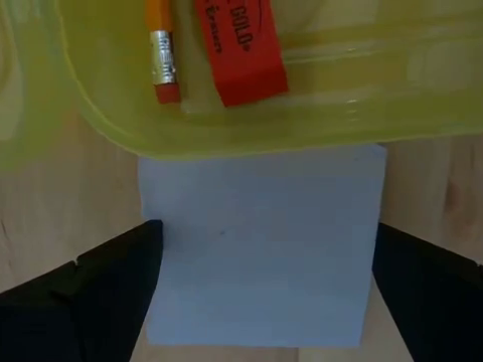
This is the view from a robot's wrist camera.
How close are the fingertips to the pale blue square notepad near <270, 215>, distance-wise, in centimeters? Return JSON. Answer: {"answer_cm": 1.0}
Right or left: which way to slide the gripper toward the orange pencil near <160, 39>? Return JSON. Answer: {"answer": "left"}
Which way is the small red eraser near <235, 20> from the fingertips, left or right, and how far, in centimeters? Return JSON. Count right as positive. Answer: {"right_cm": -1.2}
